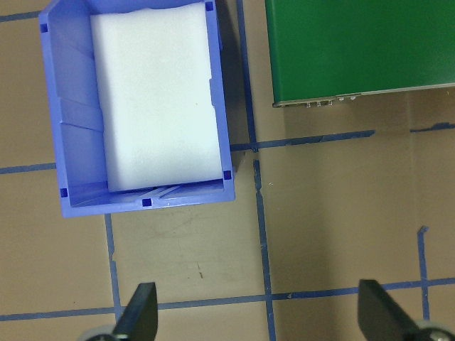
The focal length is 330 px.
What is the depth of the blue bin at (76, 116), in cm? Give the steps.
True size ≈ 20.2 cm
Edges: (50, 109), (222, 92)
Size in the image = √((222 − 50)² + (109 − 92)²) = 173 px
Distance from the camera = focal length × true size ÷ size in the image = 330 × 20.2 ÷ 173 = 38.5 cm
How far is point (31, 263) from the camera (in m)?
0.534
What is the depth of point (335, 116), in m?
0.499
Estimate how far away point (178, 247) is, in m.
0.522
